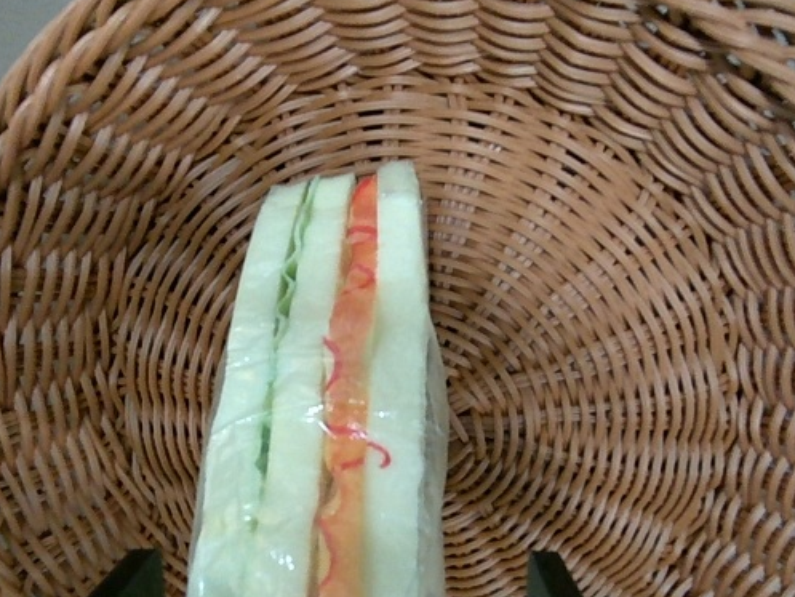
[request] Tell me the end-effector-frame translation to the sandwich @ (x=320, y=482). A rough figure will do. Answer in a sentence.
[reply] To touch the sandwich @ (x=320, y=482), the robot must shift its gripper 0cm to the left, 3cm up and 2cm back.
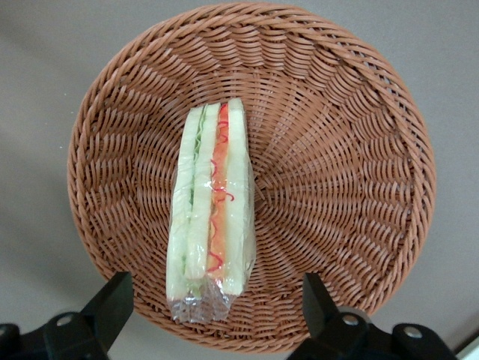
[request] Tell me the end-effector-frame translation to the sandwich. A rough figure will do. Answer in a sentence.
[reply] To touch the sandwich, the robot must shift its gripper 1cm to the left, 3cm up and 3cm forward.
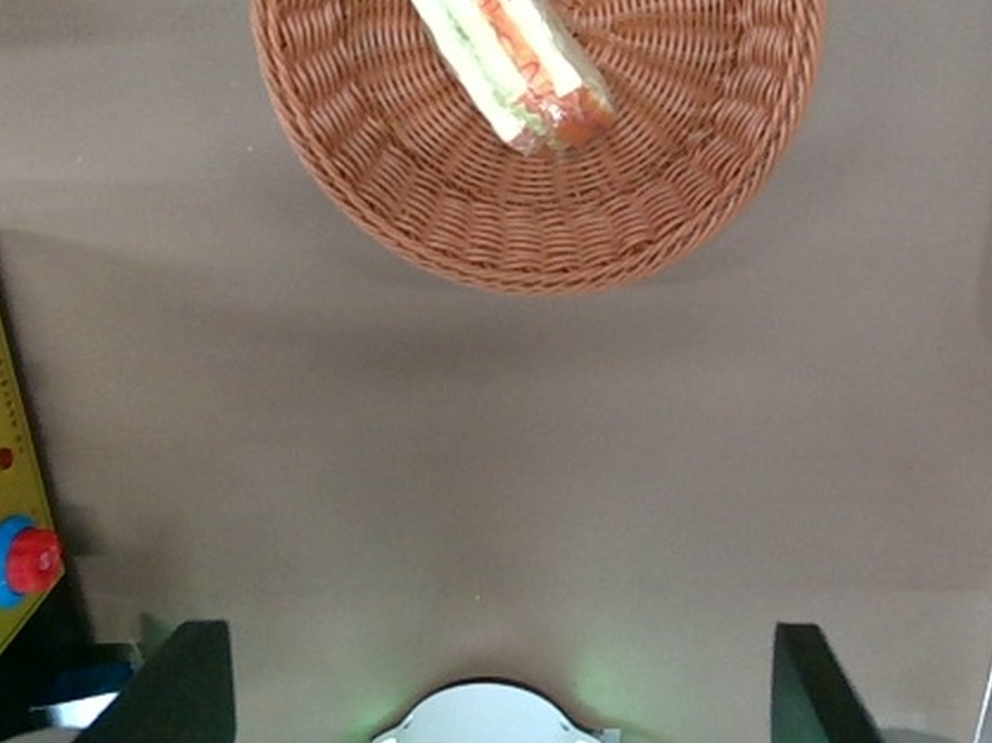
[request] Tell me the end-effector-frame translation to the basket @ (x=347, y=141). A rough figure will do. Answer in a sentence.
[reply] To touch the basket, the robot must shift its gripper 12cm to the left, 10cm up and 38cm forward.
